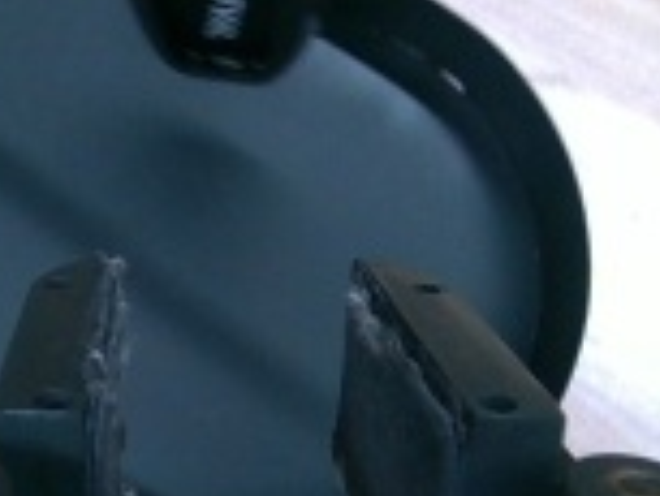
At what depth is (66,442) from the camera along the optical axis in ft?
0.24

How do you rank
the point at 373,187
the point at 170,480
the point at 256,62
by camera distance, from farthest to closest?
1. the point at 373,187
2. the point at 170,480
3. the point at 256,62

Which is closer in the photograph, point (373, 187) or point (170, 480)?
point (170, 480)

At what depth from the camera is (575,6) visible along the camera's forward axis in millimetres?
285

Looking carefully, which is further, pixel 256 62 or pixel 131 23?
pixel 131 23

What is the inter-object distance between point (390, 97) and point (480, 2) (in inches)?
1.55

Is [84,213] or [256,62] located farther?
[84,213]

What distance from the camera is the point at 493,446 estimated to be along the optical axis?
77 millimetres

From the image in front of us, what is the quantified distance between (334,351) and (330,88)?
73 mm

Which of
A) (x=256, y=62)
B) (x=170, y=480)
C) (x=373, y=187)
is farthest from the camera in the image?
(x=373, y=187)

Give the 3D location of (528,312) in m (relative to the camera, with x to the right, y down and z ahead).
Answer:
(0.052, 0.018, 0.264)

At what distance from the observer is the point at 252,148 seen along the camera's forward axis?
0.857 ft

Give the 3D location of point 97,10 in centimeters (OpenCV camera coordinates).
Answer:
(-6.6, -6.7, 26.1)

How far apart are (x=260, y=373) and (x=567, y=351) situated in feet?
0.25

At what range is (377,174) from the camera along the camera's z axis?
0.871ft

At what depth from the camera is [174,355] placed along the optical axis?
0.25 m

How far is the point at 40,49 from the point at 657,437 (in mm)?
199

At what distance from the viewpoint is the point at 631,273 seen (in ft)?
0.90

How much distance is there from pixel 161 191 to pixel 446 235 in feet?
0.26

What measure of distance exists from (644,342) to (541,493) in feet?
0.67

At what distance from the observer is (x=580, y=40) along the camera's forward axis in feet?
0.93

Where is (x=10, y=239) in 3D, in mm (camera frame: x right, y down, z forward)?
(-87, -3, 248)

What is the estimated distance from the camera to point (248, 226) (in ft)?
0.85
